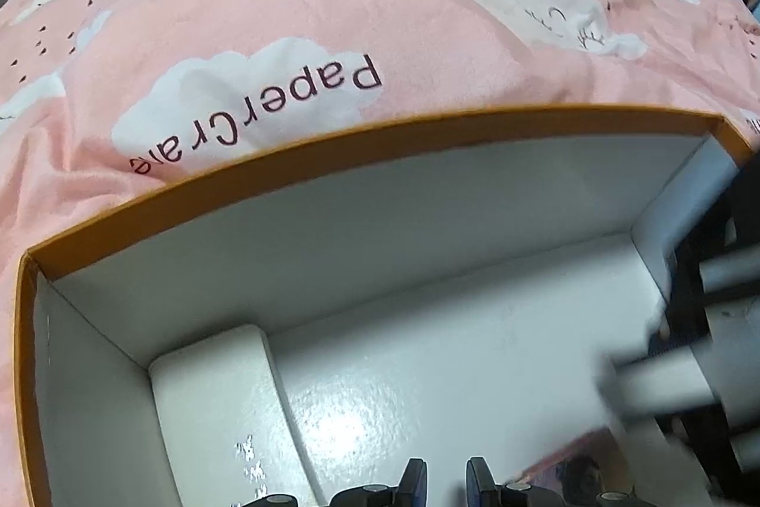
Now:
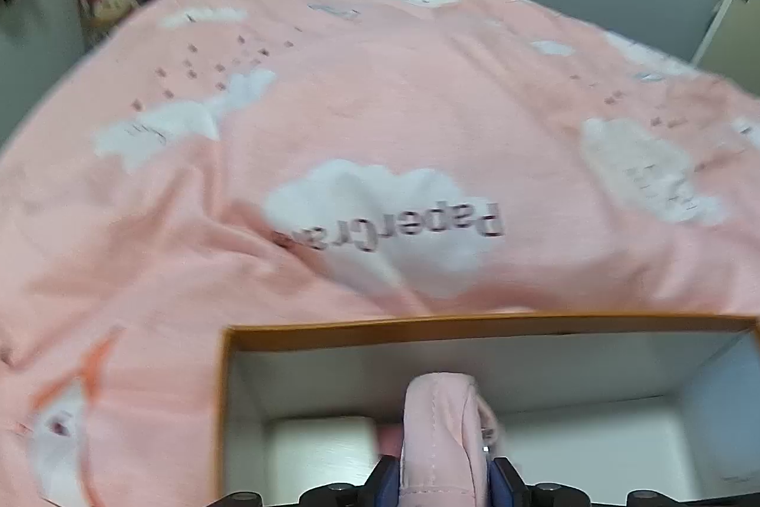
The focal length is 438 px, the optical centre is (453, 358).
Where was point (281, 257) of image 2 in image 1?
[139, 184]
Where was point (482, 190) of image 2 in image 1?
[351, 44]
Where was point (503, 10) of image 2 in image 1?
out of view
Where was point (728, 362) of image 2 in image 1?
[692, 176]
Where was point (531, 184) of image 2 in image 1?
[410, 27]
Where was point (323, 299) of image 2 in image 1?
hidden
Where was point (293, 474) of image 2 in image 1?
[178, 425]
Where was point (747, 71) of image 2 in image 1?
out of view
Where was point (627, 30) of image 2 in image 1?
out of view
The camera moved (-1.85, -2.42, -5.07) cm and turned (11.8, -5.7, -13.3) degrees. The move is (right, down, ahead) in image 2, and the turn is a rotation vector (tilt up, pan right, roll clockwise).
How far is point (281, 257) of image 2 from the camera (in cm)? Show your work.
In image 1: (139, 184)
Lens distortion: too large to triangulate
Depth ≈ 26.3 cm
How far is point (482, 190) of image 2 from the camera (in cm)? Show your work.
In image 1: (351, 44)
Lens distortion: too large to triangulate
Depth ≈ 27.5 cm
